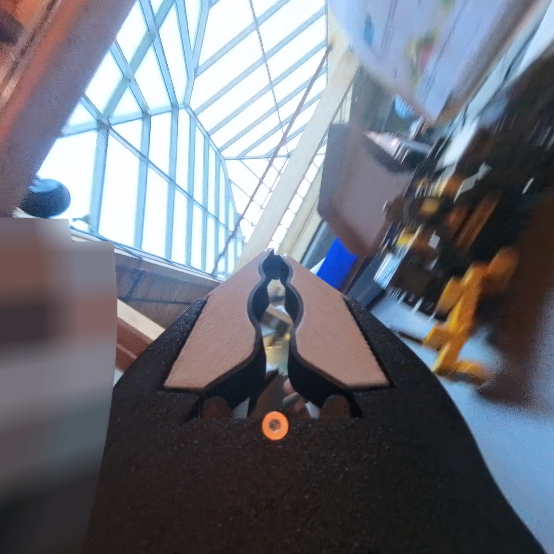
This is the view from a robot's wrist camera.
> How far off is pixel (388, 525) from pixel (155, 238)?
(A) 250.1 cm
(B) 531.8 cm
(B) 531.8 cm
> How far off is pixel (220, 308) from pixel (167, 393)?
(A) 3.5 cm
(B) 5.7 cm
(A) 3.5 cm
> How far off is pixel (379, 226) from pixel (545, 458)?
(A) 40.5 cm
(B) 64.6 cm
(B) 64.6 cm
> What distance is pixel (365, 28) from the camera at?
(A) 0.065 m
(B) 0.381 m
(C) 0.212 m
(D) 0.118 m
(B) 0.381 m
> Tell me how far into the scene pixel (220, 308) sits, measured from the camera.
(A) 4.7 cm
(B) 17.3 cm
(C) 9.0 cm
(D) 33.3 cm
(C) 9.0 cm
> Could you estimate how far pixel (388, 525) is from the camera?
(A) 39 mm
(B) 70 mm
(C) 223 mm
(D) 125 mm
(A) 39 mm
